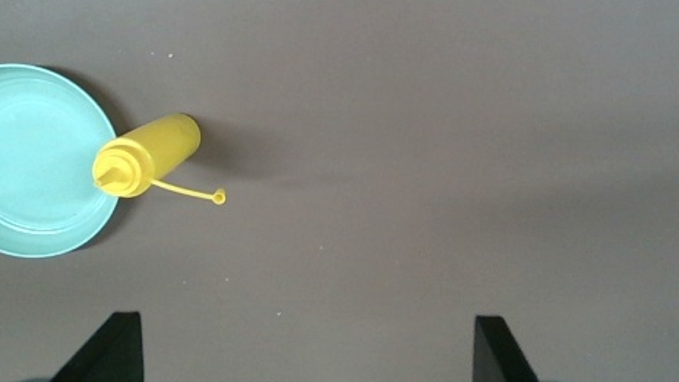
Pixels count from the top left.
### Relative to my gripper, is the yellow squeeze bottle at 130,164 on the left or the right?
Left, as far as I can tell.

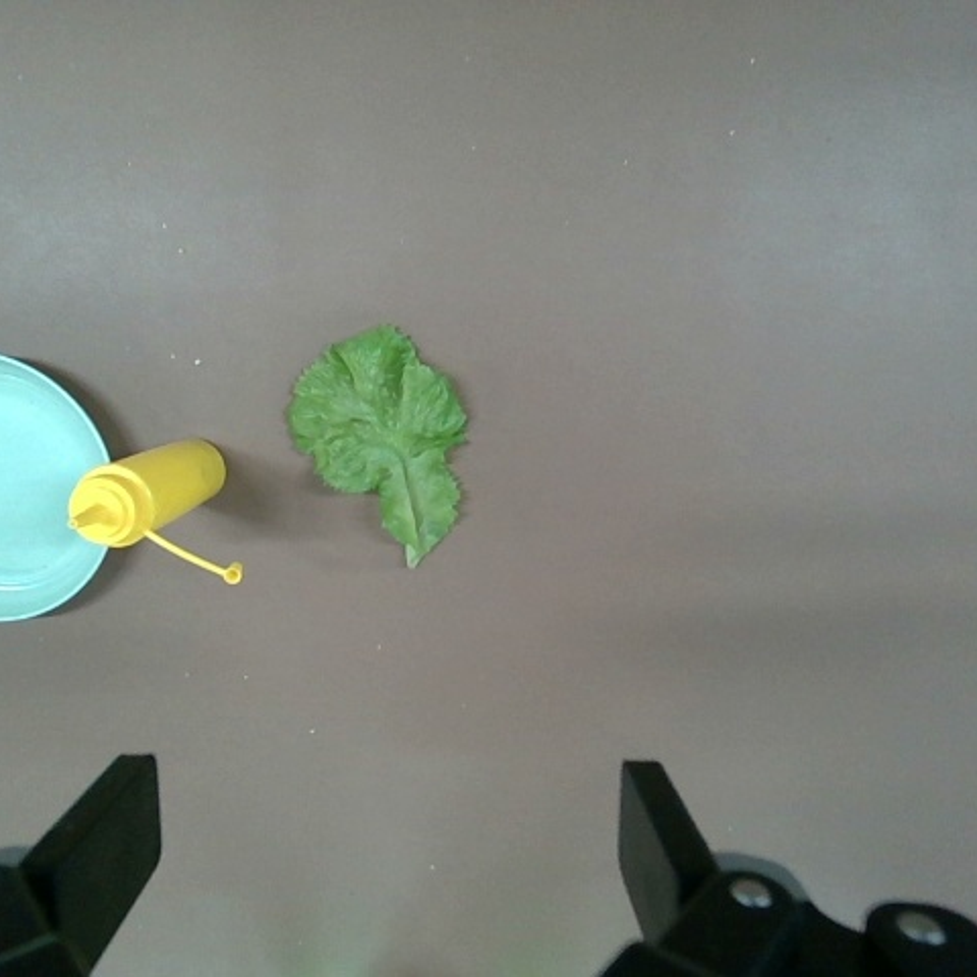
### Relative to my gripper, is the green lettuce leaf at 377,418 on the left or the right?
Left, as far as I can tell.

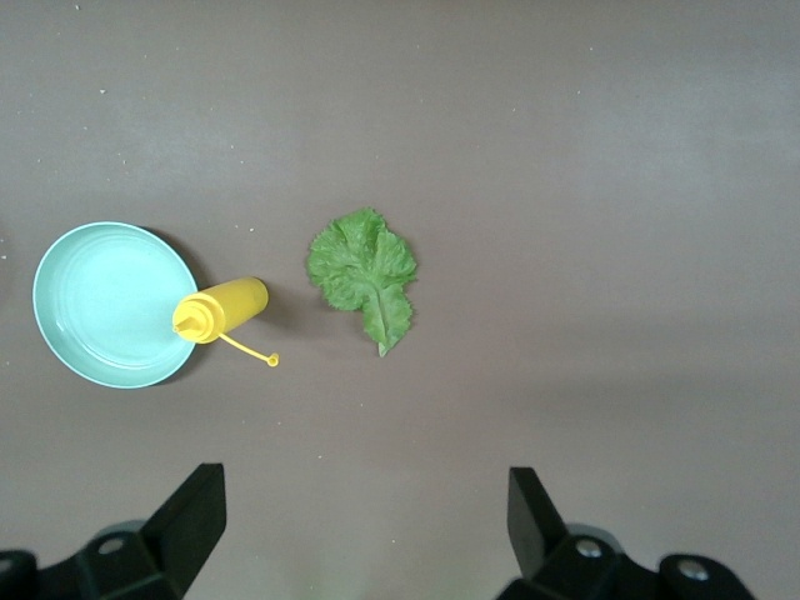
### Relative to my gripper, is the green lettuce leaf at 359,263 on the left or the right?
Left, as far as I can tell.

